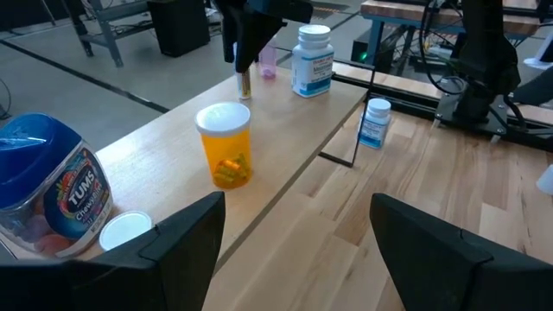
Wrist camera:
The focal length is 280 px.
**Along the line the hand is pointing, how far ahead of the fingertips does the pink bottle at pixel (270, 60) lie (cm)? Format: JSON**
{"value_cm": 35.2}

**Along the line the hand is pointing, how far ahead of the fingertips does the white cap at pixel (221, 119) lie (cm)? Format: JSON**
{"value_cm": 12.1}

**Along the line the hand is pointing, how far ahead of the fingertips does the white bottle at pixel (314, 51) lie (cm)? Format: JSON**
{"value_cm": 26.9}

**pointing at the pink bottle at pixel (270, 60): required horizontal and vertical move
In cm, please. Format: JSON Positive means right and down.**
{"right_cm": -2.4, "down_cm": -4.9}

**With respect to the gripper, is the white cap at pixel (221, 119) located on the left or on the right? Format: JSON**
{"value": "left"}

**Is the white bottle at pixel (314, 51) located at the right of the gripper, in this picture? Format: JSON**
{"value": true}

